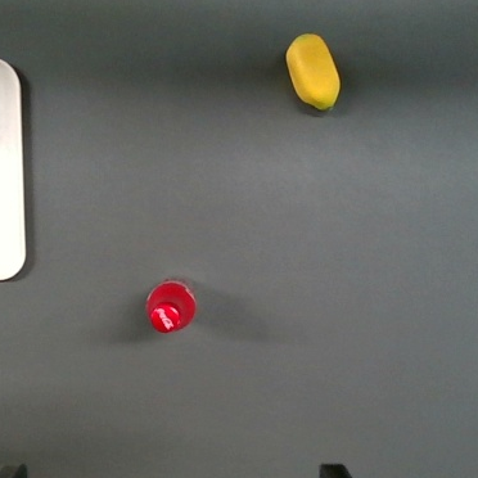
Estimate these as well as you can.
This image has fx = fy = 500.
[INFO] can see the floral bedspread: No.
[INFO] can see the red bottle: Yes.
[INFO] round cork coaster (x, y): No round cork coaster in view.
